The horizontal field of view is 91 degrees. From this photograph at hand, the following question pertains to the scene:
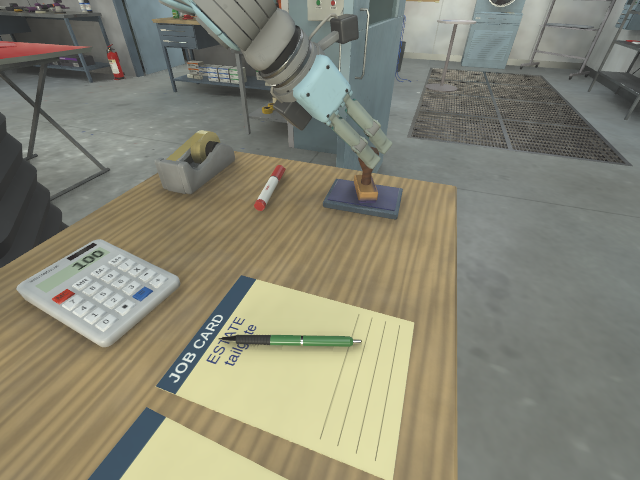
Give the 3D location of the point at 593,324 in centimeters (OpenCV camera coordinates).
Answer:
(130.5, 40.3, 150.8)

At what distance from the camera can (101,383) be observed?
28.3 centimetres

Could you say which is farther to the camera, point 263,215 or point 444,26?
point 444,26

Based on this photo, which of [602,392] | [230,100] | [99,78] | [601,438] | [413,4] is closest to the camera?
[601,438]

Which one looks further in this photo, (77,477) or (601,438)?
(601,438)

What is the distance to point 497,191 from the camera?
2.499 meters

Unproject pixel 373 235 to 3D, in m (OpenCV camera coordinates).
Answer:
(0.077, -0.007, 0.458)

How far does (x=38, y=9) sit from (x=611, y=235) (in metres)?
7.476

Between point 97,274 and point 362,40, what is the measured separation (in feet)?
4.793

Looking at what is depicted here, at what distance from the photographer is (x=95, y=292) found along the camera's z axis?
0.346m

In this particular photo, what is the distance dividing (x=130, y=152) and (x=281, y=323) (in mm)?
3322

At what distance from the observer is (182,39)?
4.198 metres

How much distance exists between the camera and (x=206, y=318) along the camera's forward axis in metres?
0.340

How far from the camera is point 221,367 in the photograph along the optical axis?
29.5 centimetres

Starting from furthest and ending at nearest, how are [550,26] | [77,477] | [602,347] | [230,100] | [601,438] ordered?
1. [550,26]
2. [230,100]
3. [602,347]
4. [601,438]
5. [77,477]

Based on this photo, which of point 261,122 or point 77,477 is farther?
point 261,122

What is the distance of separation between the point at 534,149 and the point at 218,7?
3.730 metres

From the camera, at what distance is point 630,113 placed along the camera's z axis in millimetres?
3889

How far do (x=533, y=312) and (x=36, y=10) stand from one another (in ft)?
23.653

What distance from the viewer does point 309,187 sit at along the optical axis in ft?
1.857

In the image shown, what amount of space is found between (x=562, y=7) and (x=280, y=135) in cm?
658.1

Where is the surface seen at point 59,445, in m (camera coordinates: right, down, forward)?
(-0.201, 0.159, 0.245)

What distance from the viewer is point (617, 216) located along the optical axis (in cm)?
224.0
